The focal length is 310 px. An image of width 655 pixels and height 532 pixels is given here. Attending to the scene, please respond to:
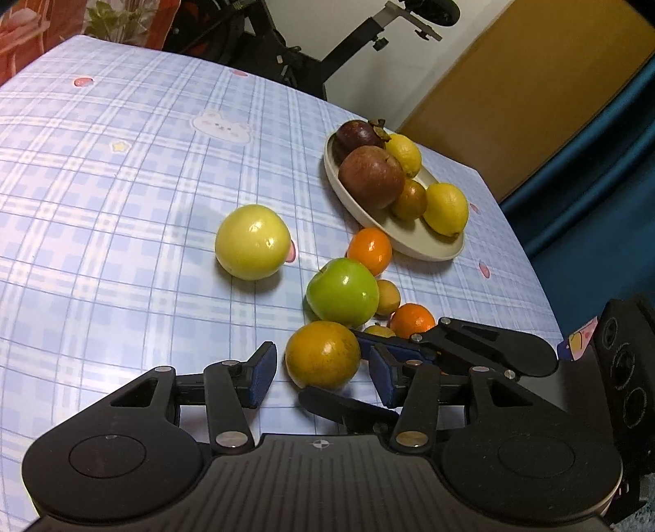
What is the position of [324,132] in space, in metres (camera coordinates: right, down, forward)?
(0.003, -0.179, 0.350)

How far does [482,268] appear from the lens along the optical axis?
1.208 ft

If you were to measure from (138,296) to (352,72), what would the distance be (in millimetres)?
1236

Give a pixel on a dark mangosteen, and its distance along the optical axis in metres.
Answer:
(356, 135), 0.283 metres

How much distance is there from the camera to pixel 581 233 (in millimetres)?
469

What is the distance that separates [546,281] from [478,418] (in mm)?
648

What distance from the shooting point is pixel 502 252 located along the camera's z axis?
44.1 cm

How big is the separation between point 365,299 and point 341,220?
0.366 feet

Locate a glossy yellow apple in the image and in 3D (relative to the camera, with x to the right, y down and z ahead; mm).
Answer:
(253, 242), at (-37, -19, 164)

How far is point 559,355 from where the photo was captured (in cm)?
34.9

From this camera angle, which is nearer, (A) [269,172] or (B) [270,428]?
(B) [270,428]

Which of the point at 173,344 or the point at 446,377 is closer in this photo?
the point at 446,377

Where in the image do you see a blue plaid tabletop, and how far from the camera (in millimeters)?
(123,172), 184 millimeters

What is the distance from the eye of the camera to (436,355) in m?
0.164

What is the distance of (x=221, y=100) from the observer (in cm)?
28.8

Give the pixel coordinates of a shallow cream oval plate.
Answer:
[434,250]

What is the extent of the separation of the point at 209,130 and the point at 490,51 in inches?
22.51

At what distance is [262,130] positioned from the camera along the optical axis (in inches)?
11.41

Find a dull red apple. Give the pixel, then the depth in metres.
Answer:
(371,178), 0.246 metres

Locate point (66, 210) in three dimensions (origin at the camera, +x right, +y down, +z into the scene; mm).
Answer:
(-168, -44, 148)

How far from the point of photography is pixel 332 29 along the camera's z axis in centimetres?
91.2

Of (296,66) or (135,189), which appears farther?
(296,66)
